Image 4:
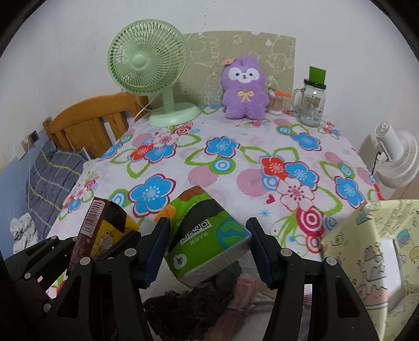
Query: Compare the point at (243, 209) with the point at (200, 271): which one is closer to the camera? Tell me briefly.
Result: The nearer one is the point at (200, 271).
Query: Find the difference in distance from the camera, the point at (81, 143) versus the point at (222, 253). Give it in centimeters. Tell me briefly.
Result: The gap is 65.4 cm.
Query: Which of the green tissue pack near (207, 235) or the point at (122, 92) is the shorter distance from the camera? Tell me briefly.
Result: The closer one is the green tissue pack near (207, 235).
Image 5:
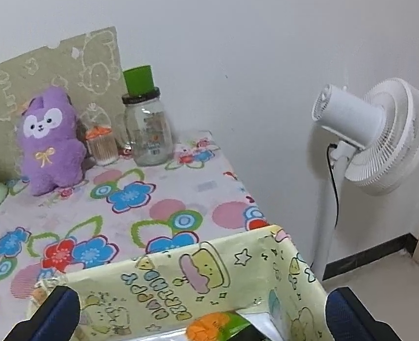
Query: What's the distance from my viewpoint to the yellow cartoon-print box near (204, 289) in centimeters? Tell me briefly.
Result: Somewhere near 22.2 cm.
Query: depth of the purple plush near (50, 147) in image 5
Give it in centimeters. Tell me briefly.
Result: Approximately 53.1 cm.
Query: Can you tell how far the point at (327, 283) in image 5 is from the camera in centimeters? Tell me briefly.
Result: I'd say 113.5 cm.
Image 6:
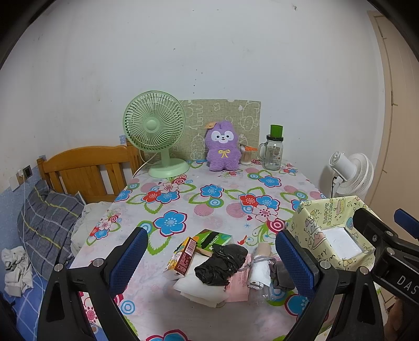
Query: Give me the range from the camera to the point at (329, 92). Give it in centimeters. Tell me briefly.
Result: Its depth is about 59.6 cm.
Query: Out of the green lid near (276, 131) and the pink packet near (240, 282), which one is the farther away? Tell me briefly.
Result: The farther one is the green lid.
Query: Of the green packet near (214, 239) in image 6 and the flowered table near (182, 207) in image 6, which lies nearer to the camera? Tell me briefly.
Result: The green packet, it seems.
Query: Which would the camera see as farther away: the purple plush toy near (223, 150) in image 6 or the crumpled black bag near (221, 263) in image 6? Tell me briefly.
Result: The purple plush toy is further away.
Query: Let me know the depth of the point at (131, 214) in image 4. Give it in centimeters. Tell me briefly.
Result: Close to 23.4 cm.
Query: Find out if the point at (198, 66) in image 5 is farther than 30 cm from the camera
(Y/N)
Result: Y.
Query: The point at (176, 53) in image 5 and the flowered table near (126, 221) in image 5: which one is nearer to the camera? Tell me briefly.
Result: That would be the flowered table near (126, 221) in image 5.
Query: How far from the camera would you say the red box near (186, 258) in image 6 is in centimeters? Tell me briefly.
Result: It's about 23.8 cm away.
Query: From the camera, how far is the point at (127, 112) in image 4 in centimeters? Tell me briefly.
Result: Close to 61.3 cm.
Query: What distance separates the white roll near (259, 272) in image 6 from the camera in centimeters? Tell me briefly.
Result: 21.0 cm or so.
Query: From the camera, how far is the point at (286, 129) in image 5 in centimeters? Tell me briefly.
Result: Around 77.3 cm.
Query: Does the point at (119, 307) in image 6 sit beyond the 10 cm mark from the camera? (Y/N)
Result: Y.
